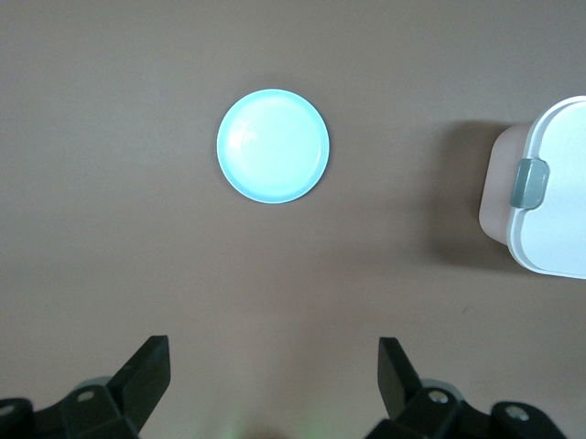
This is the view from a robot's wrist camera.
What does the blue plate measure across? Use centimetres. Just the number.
18.5
